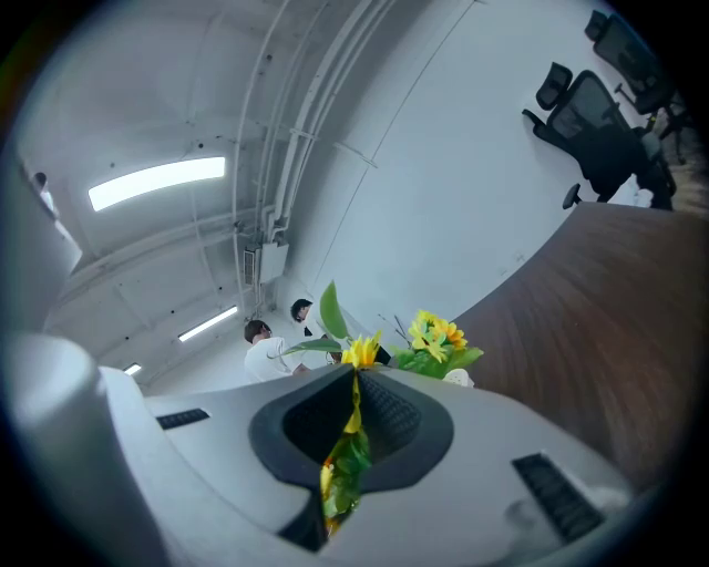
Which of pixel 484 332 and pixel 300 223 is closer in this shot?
pixel 484 332

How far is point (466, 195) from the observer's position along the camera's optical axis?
1211mm

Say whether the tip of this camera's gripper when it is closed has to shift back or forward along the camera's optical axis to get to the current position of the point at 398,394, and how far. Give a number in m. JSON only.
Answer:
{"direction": "back", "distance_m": 0.032}

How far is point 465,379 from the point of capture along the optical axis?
0.679 ft

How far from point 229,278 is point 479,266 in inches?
156.02

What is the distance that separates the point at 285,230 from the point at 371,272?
174.7 cm

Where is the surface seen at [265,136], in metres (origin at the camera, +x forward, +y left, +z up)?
(1.621, 1.191, 1.915)

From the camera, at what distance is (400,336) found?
2.353m

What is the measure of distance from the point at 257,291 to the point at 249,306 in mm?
702

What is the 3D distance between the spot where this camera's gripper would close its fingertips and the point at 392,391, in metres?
0.040

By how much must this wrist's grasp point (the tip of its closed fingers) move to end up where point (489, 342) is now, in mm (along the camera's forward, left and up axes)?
(267, -372, -113)

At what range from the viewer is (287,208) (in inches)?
76.85

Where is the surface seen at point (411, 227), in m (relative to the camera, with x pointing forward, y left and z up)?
(1.639, -0.575, 0.567)

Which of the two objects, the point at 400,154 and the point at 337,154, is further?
the point at 337,154

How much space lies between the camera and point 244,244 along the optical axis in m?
2.553

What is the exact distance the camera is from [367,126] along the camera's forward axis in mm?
1385

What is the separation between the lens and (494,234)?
120.3 centimetres

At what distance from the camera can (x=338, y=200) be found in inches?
78.88

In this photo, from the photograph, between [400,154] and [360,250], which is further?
[360,250]

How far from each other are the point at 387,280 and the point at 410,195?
103.7cm

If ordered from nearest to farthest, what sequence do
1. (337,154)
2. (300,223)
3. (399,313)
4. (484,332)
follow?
(484,332) → (337,154) → (399,313) → (300,223)

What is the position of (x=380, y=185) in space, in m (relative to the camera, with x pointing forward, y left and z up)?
(1.622, -0.260, 1.029)

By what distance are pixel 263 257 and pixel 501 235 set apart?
3.011m

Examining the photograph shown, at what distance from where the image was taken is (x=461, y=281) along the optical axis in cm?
156.3

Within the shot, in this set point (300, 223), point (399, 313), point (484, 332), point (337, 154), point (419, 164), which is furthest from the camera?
point (300, 223)

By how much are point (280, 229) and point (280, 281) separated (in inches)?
72.75

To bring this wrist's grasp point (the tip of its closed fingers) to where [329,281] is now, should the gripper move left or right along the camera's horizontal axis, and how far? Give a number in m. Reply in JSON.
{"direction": "left", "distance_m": 0.433}
